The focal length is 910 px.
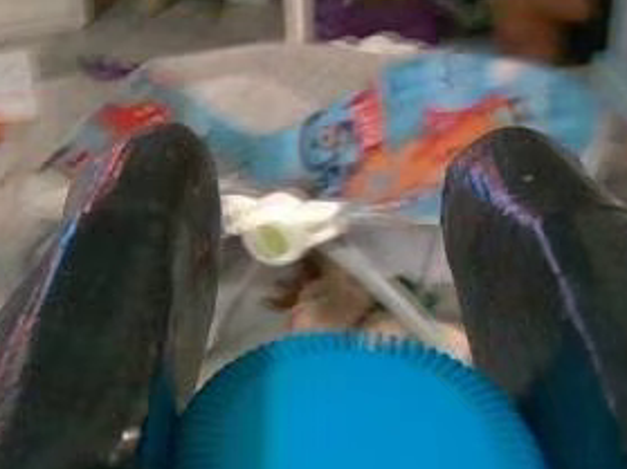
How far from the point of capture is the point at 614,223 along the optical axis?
3.02 inches

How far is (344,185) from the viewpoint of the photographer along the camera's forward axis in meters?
1.160

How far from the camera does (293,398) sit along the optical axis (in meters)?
0.072

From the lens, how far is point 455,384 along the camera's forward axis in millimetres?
75

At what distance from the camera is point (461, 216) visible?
99 millimetres

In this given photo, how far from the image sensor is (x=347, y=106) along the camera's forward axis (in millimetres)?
1196

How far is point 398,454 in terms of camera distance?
6.8cm

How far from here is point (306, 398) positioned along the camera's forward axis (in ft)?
0.236

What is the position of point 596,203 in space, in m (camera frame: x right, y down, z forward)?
(0.024, -0.003, 0.079)

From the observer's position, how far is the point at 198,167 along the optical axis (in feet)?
0.325

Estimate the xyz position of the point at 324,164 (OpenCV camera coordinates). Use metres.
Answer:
(0.013, -0.093, 1.196)
